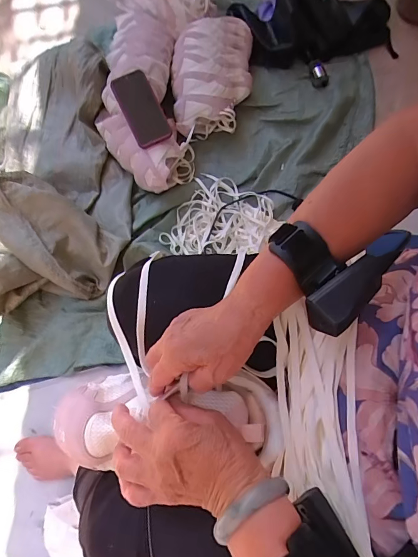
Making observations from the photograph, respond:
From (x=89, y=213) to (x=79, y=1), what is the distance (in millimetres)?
837

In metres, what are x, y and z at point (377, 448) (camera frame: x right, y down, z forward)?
(0.130, 0.131, 0.274)

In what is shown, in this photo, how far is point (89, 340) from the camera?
0.789 m

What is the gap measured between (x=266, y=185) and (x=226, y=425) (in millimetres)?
691

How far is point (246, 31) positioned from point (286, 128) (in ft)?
1.071

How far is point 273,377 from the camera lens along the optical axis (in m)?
0.378

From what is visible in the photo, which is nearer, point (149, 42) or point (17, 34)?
point (149, 42)

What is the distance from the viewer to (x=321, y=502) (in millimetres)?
295

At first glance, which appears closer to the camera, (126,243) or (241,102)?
(126,243)

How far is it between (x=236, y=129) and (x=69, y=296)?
1.989ft

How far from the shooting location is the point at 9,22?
123.1 centimetres

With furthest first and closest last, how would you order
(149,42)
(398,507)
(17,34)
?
1. (17,34)
2. (149,42)
3. (398,507)

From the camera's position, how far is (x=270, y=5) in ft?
3.310

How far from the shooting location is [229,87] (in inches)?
35.63

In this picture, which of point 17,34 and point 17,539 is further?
point 17,34

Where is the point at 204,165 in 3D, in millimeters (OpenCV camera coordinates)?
(-12, -299, 935)

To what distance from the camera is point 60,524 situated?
0.635 m

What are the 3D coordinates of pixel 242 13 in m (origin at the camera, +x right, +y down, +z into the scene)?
(0.102, -0.805, 1.074)

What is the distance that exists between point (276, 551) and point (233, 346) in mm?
137

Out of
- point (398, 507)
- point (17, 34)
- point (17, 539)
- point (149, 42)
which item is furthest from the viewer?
point (17, 34)

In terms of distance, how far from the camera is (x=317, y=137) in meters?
0.896

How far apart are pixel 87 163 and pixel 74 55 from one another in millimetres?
260

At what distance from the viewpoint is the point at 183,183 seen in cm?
90.0
